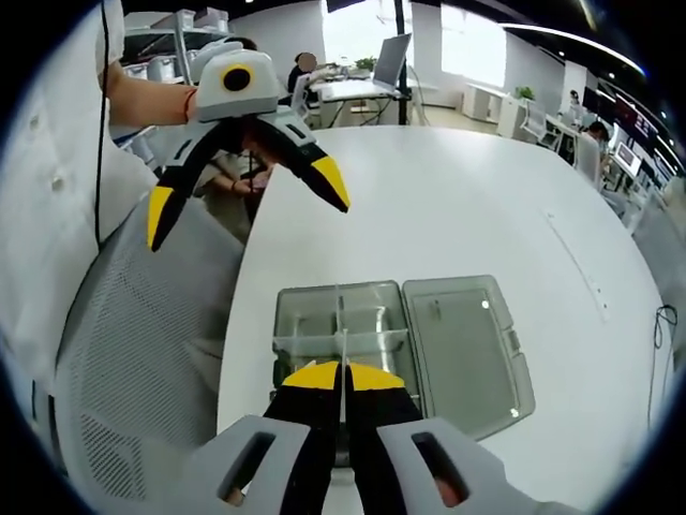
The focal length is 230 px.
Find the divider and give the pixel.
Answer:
(343, 341)

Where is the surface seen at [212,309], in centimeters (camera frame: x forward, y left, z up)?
(25.1, 16.7, -6.0)

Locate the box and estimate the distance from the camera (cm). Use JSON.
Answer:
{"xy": [284, 323], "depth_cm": 20.4}

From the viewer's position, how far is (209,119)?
0.149 meters

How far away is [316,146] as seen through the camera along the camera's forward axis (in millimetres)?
175

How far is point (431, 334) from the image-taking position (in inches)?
7.52

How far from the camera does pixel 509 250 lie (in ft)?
0.912

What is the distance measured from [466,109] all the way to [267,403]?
16.523ft

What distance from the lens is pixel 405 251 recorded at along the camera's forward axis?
29.0cm

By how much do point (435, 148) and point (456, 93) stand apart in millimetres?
4656

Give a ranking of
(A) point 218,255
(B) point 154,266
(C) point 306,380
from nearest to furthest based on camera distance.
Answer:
(C) point 306,380
(B) point 154,266
(A) point 218,255

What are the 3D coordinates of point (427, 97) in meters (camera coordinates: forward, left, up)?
(3.486, -1.689, 3.364)

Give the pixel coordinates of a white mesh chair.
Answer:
[140,355]

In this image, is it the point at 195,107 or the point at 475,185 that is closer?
the point at 195,107

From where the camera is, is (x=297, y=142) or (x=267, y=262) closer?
(x=297, y=142)

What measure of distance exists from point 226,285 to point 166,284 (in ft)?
0.293

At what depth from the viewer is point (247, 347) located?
0.719 feet

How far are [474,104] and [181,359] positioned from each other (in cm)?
489.8

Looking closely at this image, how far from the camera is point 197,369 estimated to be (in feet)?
0.656

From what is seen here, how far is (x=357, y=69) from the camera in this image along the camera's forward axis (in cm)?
214.6
